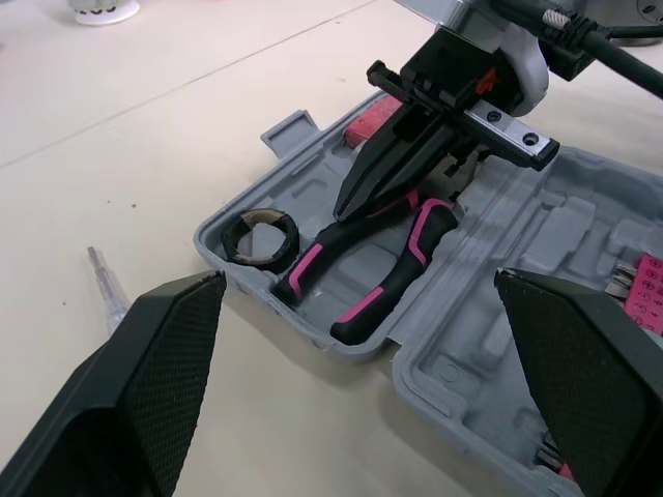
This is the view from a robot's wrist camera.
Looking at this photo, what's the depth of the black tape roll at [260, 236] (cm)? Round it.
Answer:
23
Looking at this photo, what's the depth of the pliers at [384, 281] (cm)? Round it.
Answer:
20
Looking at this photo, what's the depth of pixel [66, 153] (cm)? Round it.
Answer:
33
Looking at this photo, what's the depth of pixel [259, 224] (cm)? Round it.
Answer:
24
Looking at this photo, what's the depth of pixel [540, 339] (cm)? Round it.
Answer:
8
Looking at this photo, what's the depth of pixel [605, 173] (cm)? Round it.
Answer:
24
